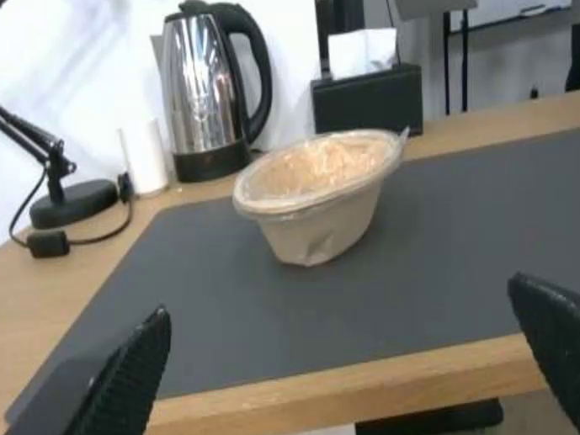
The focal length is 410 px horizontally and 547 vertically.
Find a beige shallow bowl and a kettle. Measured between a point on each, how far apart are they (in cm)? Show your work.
Beige shallow bowl: pixel (332, 166), depth ≈ 46.5 cm
Kettle: pixel (211, 128), depth ≈ 72.2 cm
Gap across the image ≈ 22.0 cm
Depth gap = 72.2 - 46.5 = 25.7 cm
Straight-line distance = √(gap across the image² + depth gap²) = √(22.0² + 25.7²) = 33.8 cm
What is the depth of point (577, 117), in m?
0.665
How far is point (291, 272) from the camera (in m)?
0.372
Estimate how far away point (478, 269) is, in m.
0.319
